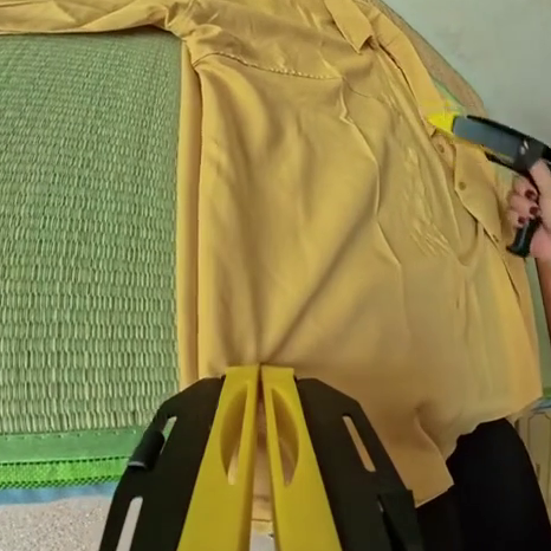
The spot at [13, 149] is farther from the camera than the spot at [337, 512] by 11.5 centimeters.
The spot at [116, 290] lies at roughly 18.0 centimeters from the camera.
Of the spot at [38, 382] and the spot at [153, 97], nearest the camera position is the spot at [38, 382].
